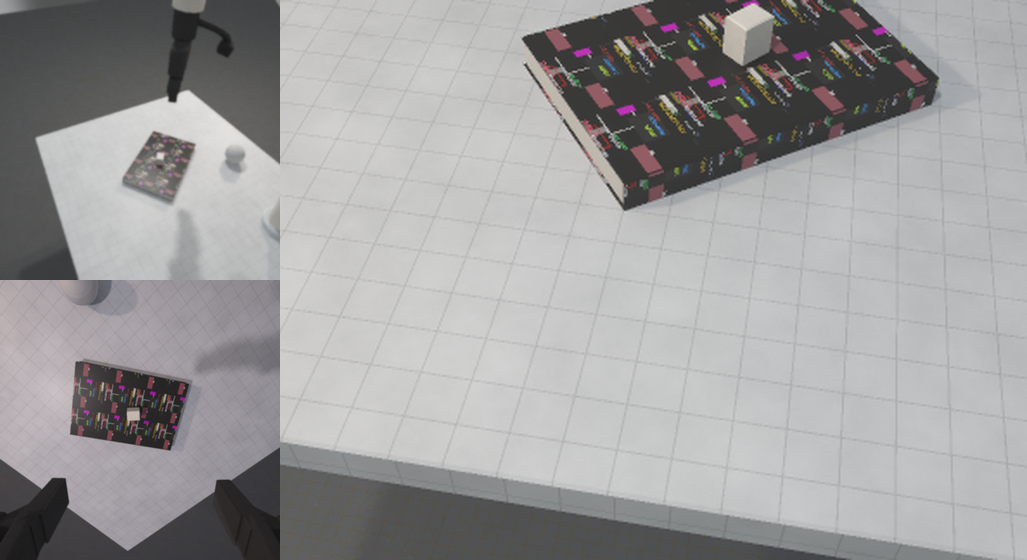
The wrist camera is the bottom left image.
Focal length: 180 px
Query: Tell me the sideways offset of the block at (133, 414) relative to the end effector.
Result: left: 1.8 cm
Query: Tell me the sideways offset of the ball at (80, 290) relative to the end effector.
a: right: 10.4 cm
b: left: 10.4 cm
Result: b: left: 10.4 cm
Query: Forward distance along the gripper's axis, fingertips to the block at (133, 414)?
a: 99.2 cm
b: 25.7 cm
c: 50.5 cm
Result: b: 25.7 cm
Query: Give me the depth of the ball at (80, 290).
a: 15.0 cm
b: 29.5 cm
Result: b: 29.5 cm
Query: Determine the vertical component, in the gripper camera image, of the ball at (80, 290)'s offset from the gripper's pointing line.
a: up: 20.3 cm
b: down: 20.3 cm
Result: a: up: 20.3 cm
